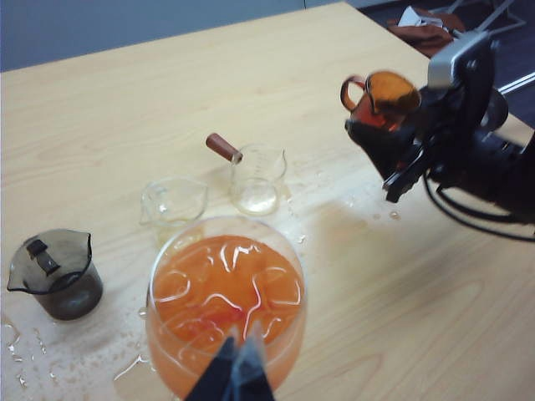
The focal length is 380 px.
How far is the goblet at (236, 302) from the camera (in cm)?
16.9
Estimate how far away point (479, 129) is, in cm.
33.3
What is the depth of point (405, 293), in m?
0.388
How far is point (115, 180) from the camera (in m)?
0.437
